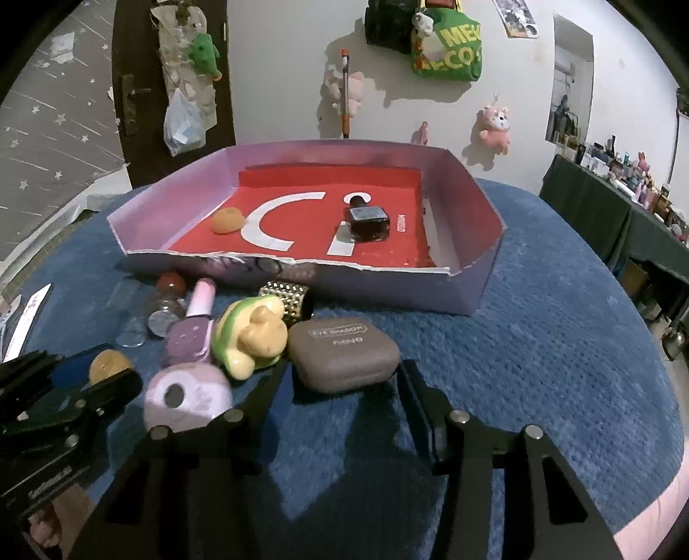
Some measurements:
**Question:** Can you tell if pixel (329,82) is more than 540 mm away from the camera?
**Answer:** yep

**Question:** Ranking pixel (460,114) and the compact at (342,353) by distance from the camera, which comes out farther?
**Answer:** pixel (460,114)

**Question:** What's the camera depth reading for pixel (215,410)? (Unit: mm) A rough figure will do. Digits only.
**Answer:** 101

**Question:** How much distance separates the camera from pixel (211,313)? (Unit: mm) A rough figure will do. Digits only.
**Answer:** 161

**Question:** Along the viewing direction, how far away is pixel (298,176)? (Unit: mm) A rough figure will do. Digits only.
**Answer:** 325

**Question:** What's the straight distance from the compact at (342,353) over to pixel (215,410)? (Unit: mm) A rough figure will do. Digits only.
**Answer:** 64

